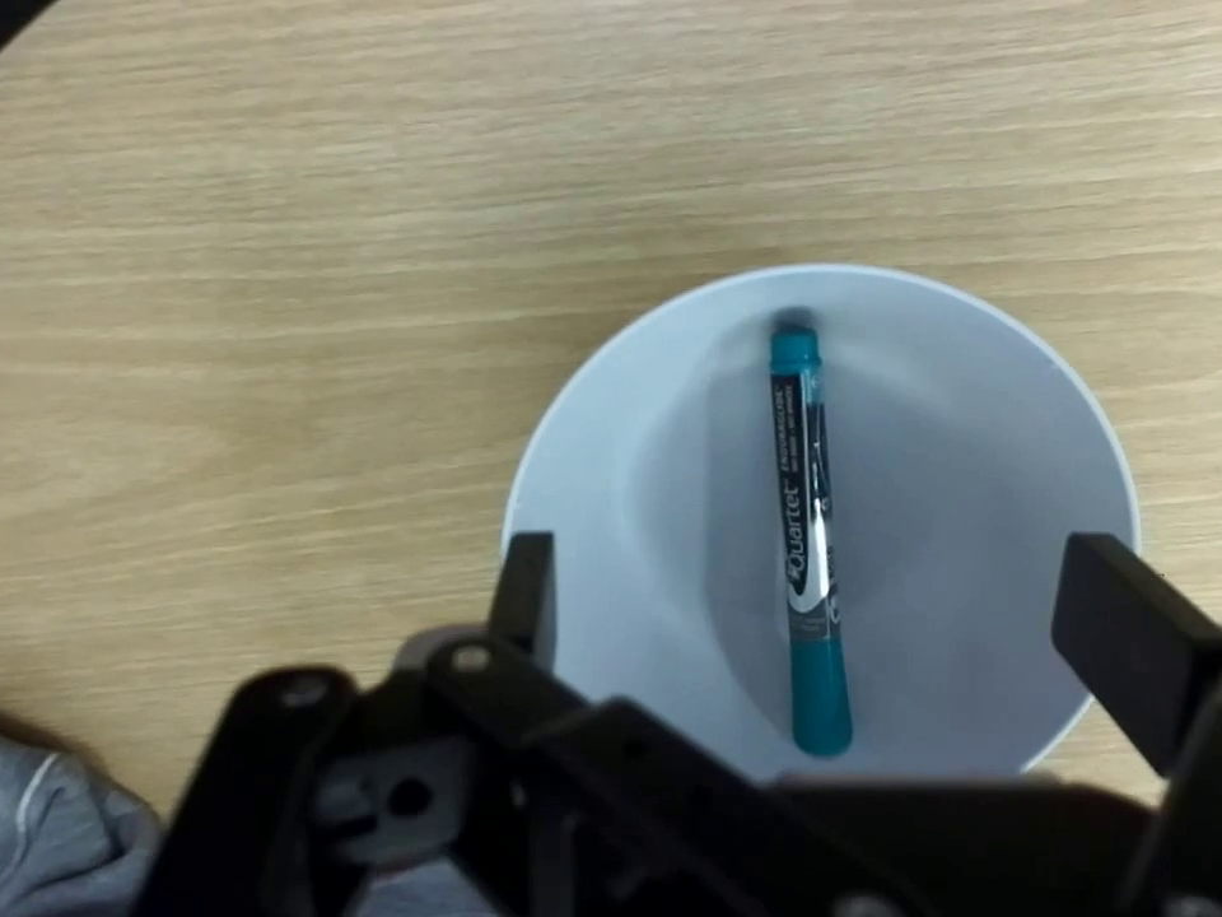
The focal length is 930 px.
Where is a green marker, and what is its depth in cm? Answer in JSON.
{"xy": [807, 548], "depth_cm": 29.8}
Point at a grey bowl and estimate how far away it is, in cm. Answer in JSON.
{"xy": [966, 534], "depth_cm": 30.5}
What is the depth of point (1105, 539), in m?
0.150
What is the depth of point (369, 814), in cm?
11.1
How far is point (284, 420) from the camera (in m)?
0.312
